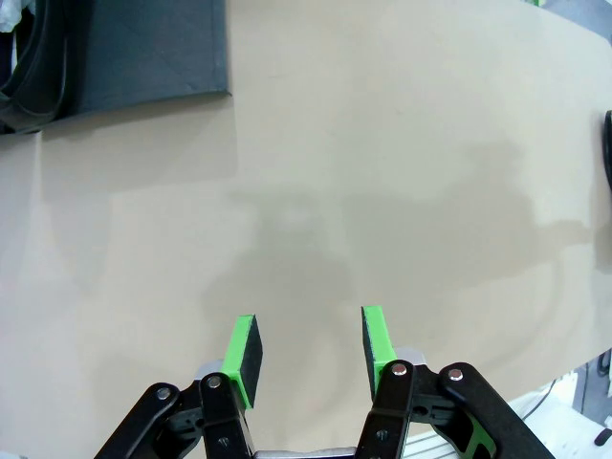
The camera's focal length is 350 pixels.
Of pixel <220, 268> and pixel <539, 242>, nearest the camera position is pixel <220, 268>.
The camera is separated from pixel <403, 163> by 35.4 cm.
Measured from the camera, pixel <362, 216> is 34.8 cm away.
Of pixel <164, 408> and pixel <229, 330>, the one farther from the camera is pixel <229, 330>.
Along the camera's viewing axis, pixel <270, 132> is 33.1 cm out.
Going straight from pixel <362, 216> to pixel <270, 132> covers 12.5 cm.
